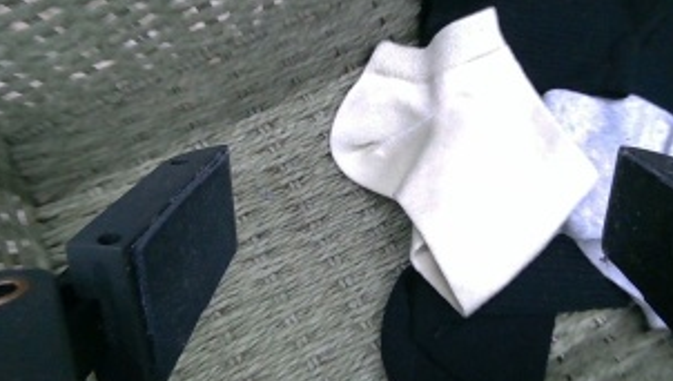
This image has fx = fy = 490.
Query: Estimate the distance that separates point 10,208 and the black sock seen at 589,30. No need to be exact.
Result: About 27 centimetres
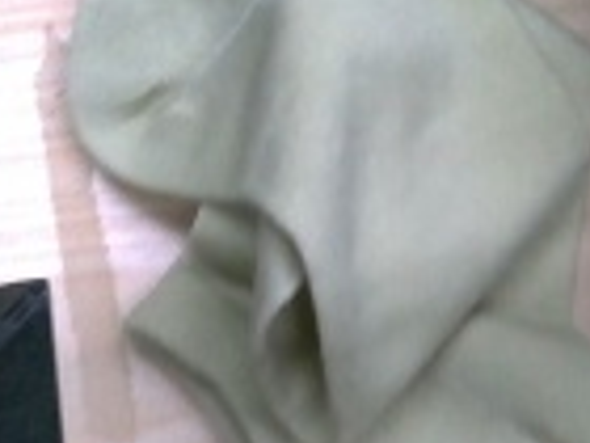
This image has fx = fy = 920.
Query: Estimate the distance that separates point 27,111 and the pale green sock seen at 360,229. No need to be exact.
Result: About 8 centimetres
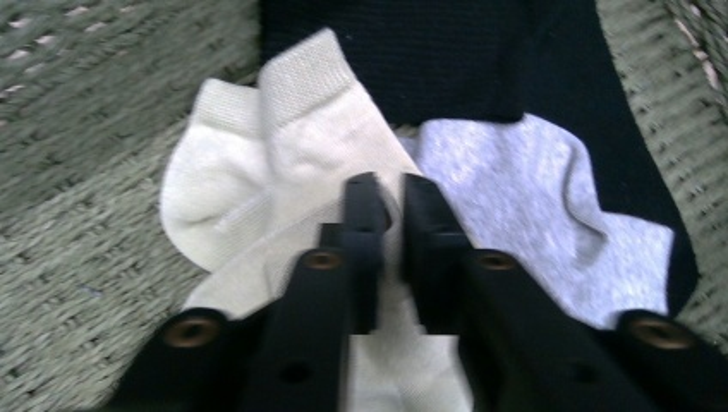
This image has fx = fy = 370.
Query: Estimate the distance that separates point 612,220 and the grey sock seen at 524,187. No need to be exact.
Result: About 5 centimetres
